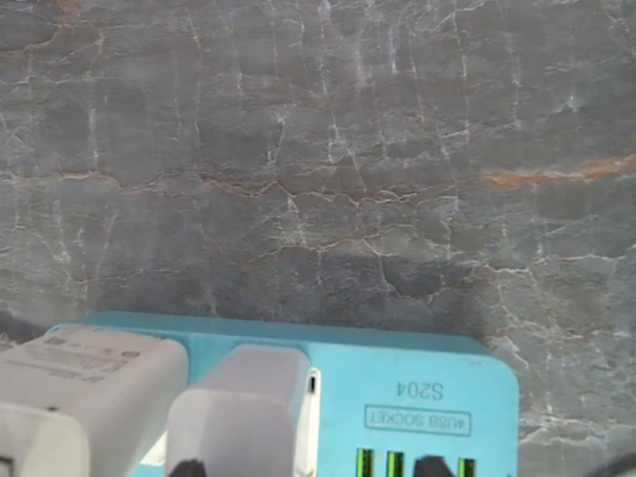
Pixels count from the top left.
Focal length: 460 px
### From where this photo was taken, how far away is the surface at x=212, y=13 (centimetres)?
18.7 centimetres

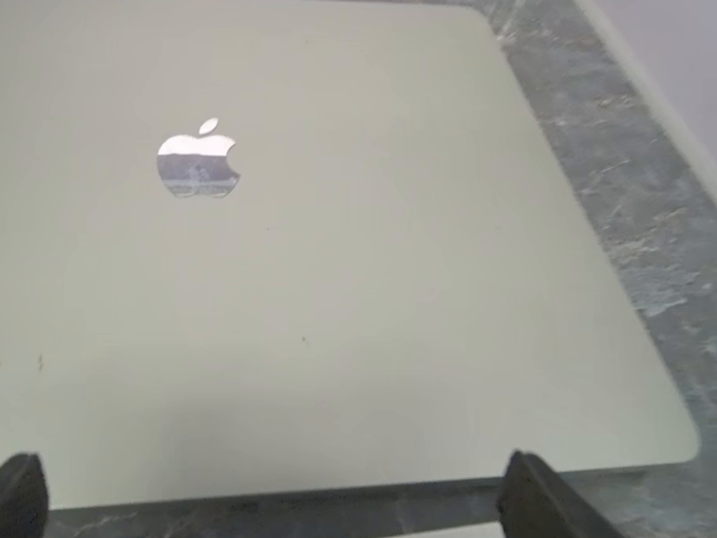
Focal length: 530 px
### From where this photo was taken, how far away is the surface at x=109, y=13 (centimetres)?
23.2 centimetres

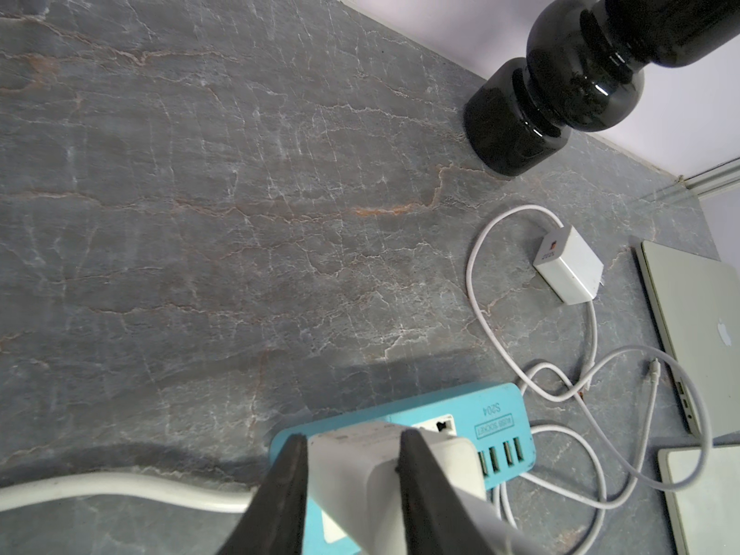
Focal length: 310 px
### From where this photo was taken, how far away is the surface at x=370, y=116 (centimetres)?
25.7 centimetres

